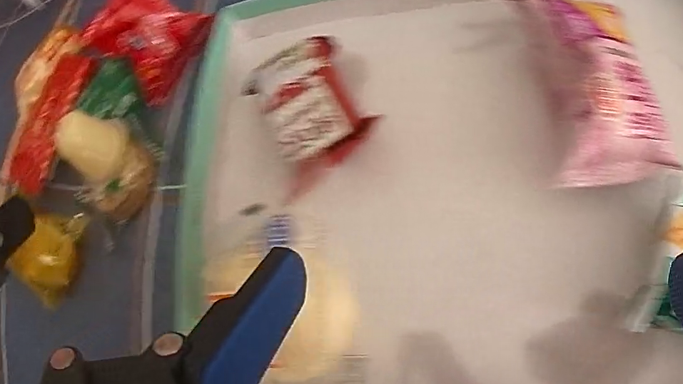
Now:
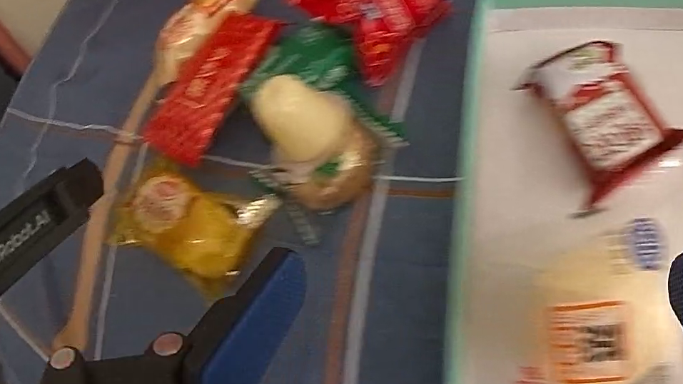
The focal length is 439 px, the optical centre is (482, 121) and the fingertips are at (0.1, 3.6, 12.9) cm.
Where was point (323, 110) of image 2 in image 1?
[105, 136]
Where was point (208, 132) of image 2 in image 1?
[46, 164]
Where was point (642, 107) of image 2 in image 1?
[338, 99]
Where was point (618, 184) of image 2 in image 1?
[318, 176]
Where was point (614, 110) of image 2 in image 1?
[310, 106]
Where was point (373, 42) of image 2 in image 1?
[145, 69]
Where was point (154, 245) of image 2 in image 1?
[13, 264]
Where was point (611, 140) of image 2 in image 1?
[304, 136]
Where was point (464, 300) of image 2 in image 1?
[187, 294]
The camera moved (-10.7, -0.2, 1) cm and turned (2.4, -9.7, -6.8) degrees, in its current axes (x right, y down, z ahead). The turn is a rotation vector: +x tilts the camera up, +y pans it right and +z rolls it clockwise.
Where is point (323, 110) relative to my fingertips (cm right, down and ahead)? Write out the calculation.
Match in image 1: (105, 136)
Lens distortion: too large to triangulate
Depth by eye ~ 20.7 cm
Right of the camera ~ -7.9 cm
Down from the camera ~ -0.5 cm
Offset = (right, down, depth) - fingertips = (-7.9, -0.5, 20.7) - (0.1, 3.6, 12.9) = (-8.0, -4.1, 7.8) cm
Between the fingers? no
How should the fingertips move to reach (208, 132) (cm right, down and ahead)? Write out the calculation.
Match in image 1: (46, 164)
Lens distortion: too large to triangulate
Depth by eye ~ 22.7 cm
Right of the camera ~ -16.5 cm
Down from the camera ~ 0.6 cm
Offset = (right, down, depth) - fingertips = (-16.5, 0.6, 22.7) - (0.1, 3.6, 12.9) = (-16.6, -3.0, 9.8) cm
Between the fingers? no
